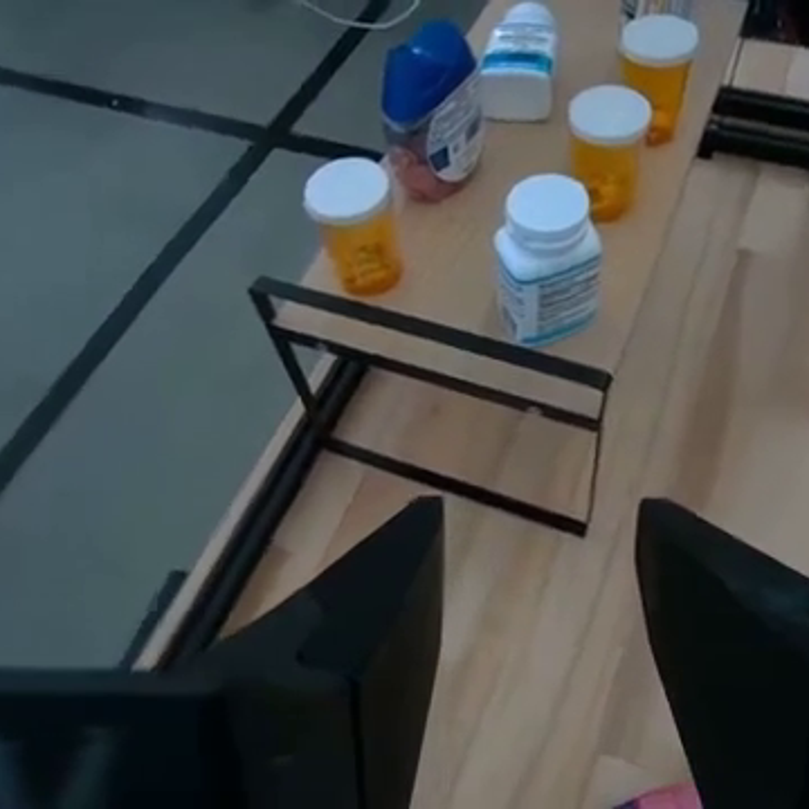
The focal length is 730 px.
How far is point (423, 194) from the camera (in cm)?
45.4
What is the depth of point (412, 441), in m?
0.542
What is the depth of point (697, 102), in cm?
50.1
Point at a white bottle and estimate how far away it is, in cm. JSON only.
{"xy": [549, 239], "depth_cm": 33.6}
